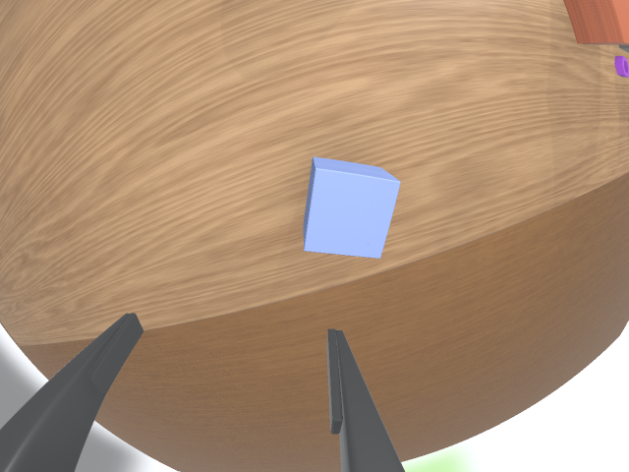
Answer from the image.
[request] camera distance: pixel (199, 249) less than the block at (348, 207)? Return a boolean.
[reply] False
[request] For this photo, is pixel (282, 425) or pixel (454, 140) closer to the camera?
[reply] Pixel (454, 140).
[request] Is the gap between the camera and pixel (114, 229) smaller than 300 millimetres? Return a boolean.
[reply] True
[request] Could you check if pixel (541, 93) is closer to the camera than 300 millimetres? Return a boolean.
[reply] True
